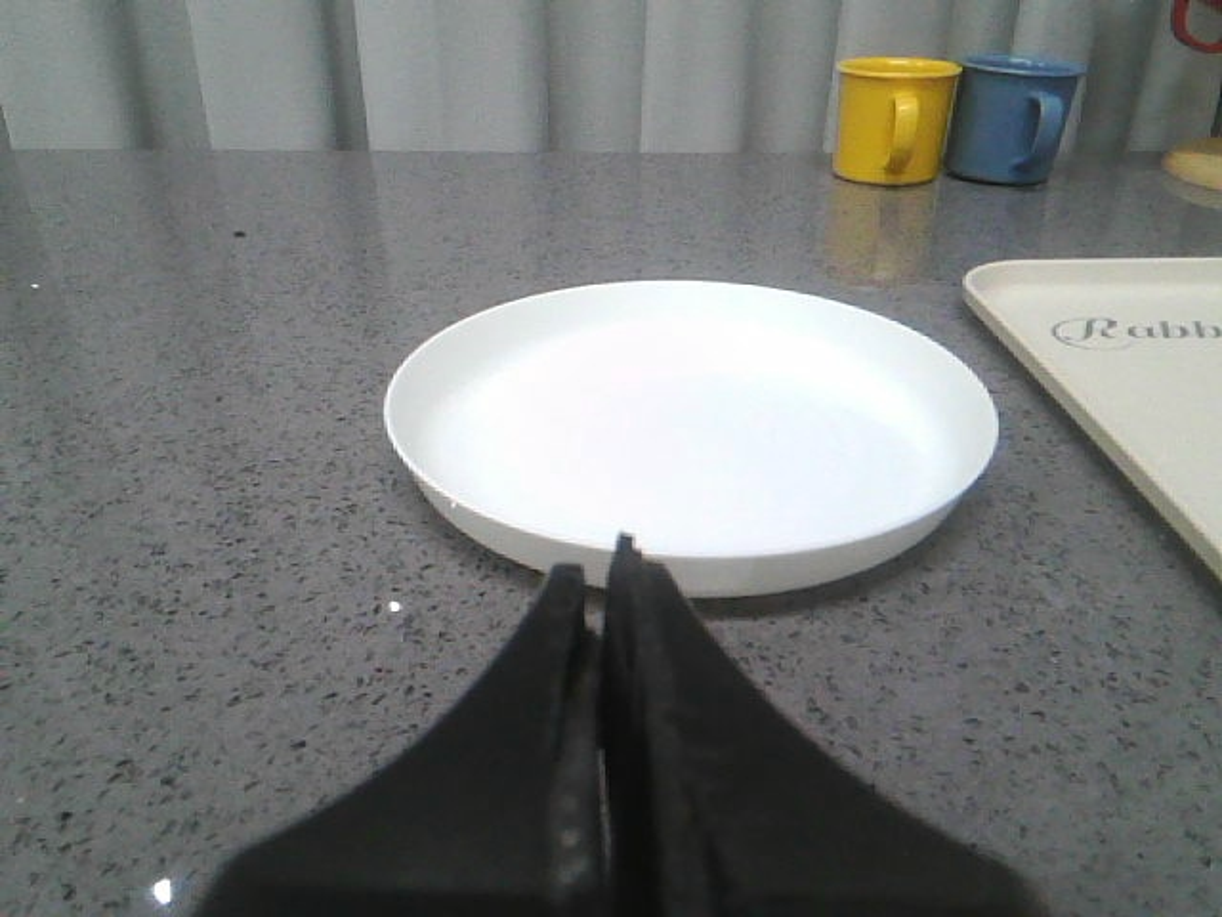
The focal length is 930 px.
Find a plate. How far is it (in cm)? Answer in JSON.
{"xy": [778, 438], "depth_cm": 30.5}
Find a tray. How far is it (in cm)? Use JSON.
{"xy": [1117, 335], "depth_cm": 37.3}
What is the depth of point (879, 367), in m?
0.33
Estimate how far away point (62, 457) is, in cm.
29.4
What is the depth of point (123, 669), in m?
0.21
